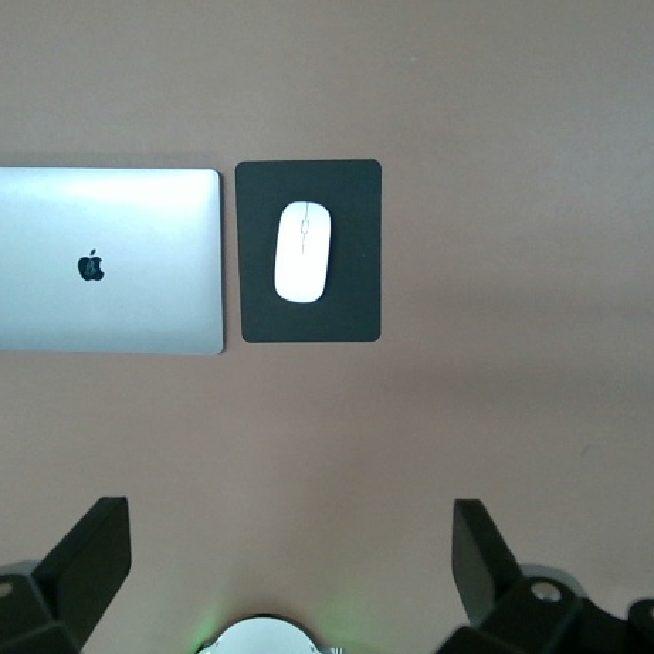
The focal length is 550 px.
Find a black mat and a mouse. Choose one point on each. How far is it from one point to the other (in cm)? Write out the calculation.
Black mat: pixel (349, 315), depth: about 64.7 cm
Mouse: pixel (302, 251), depth: about 61.7 cm
Offset across the image: about 8.9 cm
Depth offset = 64.7 - 61.7 = 3.0 cm
Total distance = sqrt(offset across the image^2 + depth offset^2) = sqrt(8.9^2 + 3.0^2) = 9.4 cm
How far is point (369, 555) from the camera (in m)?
0.708
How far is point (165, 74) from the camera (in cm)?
59.6
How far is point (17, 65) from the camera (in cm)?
59.5
